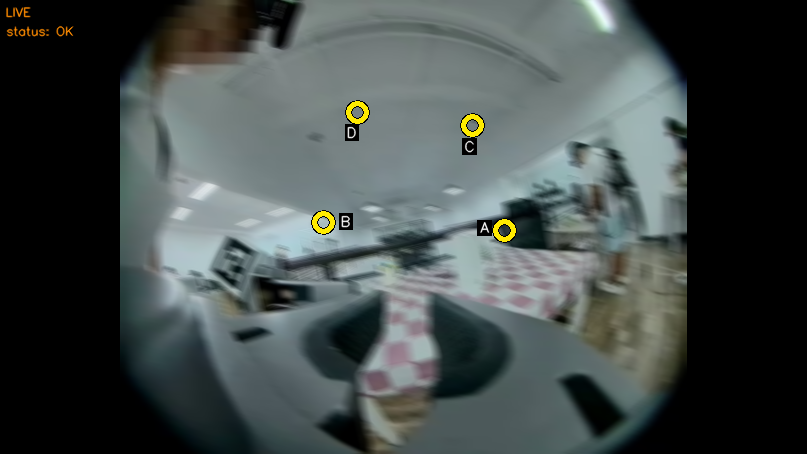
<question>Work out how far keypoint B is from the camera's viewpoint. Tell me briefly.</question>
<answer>5.51 meters or so.</answer>
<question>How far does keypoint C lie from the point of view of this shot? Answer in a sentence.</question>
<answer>The camera is 3.00 meters from keypoint C.</answer>
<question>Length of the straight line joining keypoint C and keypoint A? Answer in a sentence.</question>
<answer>That's roughly 3.49 meters.</answer>
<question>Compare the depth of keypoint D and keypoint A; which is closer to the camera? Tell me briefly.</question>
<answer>Should be keypoint A.</answer>
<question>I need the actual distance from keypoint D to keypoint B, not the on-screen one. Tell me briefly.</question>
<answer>Close to 4.62 meters.</answer>
